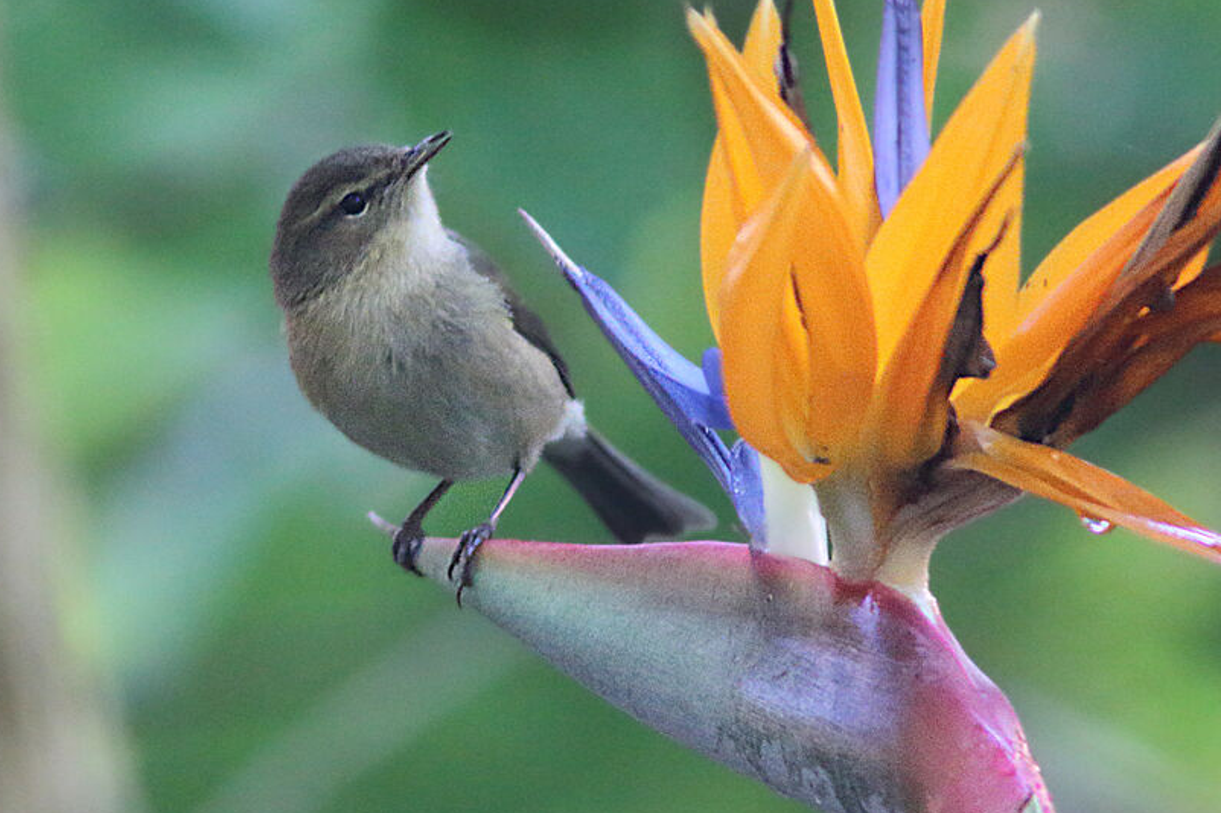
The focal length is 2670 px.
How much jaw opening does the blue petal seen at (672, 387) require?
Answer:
1.5 cm.
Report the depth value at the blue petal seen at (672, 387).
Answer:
49.8 cm.
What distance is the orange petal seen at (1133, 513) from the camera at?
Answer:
46.5 cm.
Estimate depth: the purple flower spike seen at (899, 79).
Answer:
49.4 cm.
